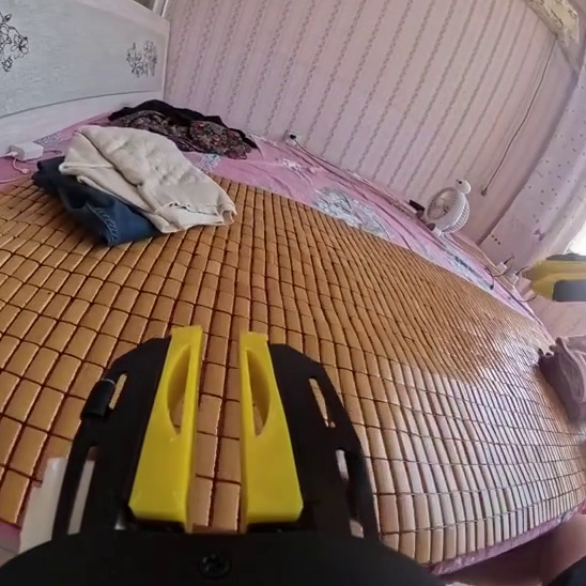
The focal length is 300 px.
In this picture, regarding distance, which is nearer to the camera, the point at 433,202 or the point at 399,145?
the point at 433,202

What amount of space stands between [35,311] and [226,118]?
6.146ft

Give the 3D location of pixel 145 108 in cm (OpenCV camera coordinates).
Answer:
(-56.4, -79.6, 103.7)

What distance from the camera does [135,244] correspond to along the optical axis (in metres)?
0.417

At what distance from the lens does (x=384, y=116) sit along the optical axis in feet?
5.977

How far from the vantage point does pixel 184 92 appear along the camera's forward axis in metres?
1.588

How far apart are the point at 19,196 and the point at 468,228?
2801 millimetres

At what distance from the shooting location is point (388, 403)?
15.39 inches

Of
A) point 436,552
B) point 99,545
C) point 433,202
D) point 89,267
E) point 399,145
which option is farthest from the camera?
point 399,145

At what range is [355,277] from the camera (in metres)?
0.644

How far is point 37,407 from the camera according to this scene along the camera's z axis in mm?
182

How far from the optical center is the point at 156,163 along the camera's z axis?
51.0 centimetres

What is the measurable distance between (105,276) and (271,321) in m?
0.230

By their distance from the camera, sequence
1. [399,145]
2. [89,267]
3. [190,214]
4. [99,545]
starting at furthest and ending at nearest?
[399,145]
[190,214]
[89,267]
[99,545]

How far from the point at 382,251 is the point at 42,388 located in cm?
86.7

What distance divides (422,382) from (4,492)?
544 mm

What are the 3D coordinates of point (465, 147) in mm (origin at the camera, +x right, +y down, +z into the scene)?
(1306, -1070, 1950)

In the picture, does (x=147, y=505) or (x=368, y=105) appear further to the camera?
(x=368, y=105)

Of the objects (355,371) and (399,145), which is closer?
(355,371)

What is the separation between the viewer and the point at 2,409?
0.162 m

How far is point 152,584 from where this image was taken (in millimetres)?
32

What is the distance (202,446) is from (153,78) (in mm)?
1801

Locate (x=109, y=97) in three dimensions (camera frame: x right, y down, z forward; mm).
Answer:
(-679, -821, 927)
